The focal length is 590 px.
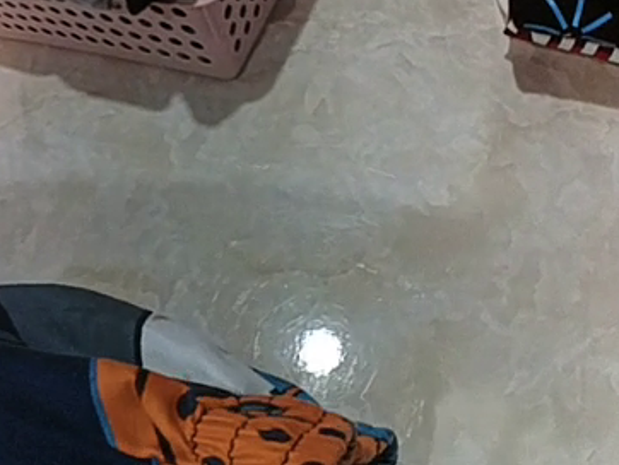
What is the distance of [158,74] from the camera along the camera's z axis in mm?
371

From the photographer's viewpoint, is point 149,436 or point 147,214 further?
point 147,214

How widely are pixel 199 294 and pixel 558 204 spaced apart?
204 millimetres

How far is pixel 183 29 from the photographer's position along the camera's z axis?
0.31 metres

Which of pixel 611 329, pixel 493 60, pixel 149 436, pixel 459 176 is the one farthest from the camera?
pixel 493 60

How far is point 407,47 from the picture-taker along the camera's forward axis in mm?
353

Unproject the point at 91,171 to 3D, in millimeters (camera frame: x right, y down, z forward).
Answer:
(-138, -38, 350)

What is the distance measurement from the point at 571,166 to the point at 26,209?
1.102ft

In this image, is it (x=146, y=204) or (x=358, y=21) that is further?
(x=358, y=21)

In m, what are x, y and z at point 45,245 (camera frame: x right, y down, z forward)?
(-0.163, 0.008, 0.336)

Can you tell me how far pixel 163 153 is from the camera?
34.7 centimetres

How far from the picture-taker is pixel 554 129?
0.32 m

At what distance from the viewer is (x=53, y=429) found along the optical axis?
10.8 cm

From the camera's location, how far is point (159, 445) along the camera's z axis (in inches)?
4.14

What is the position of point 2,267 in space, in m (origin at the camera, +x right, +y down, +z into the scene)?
(-0.194, 0.023, 0.334)

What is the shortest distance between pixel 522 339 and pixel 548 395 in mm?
32

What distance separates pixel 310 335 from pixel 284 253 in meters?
0.05

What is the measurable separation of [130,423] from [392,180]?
240 millimetres

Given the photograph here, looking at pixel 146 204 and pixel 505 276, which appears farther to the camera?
pixel 146 204

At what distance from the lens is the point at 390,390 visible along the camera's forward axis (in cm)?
28.1

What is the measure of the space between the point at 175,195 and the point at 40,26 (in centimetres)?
16.9

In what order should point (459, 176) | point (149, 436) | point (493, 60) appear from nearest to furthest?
1. point (149, 436)
2. point (459, 176)
3. point (493, 60)

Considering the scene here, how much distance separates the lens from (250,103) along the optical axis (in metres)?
0.35
